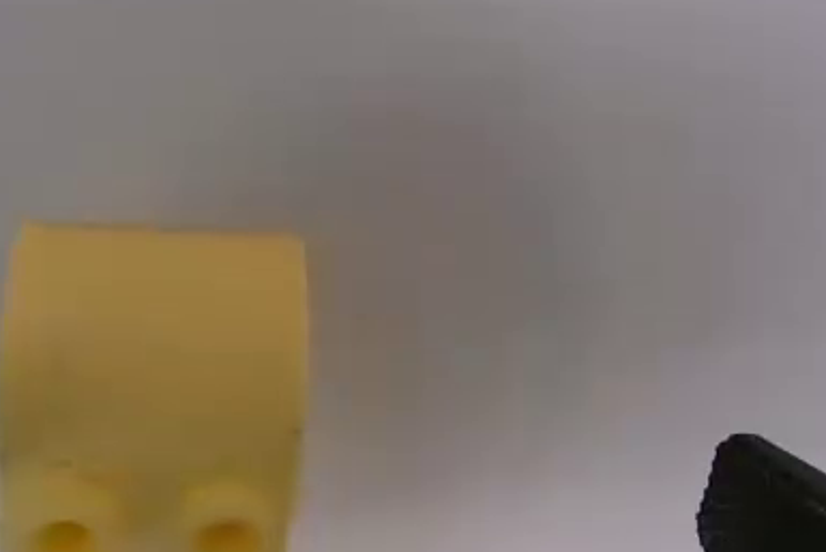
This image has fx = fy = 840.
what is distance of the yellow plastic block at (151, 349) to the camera Roughly 3.2 inches.
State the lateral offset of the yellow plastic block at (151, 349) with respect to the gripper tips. About 0.6 inches left.
